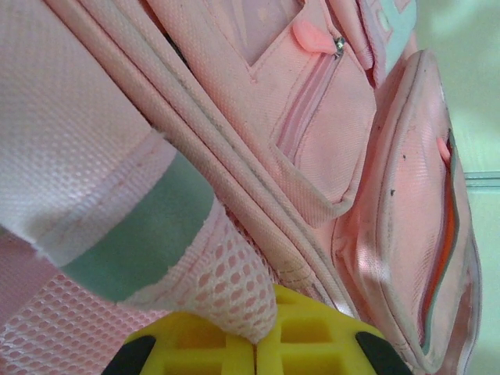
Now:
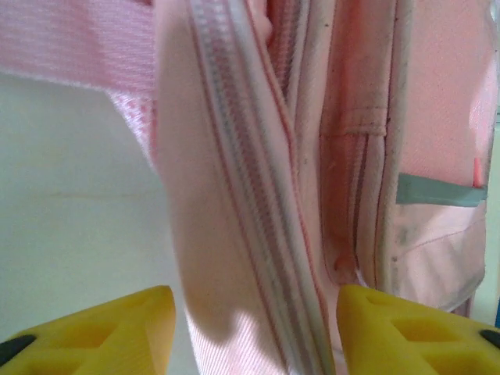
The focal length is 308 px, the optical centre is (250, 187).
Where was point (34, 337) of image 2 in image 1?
on the gripper
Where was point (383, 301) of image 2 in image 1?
on the gripper
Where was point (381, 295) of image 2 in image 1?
on the gripper
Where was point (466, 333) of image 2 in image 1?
on the gripper
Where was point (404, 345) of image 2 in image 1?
on the gripper
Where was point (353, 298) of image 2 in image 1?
on the gripper
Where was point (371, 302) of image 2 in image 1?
on the gripper
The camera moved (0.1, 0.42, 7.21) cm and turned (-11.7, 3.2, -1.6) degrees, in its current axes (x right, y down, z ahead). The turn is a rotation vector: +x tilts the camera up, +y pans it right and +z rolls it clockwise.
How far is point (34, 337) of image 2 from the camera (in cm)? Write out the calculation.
Same point in image 1: it moves with the camera, so can't triangulate
Depth by eye ≈ 6.4 cm
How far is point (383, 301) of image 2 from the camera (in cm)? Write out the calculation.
Same point in image 1: it moves with the camera, so can't triangulate
Depth by eye ≈ 7.8 cm
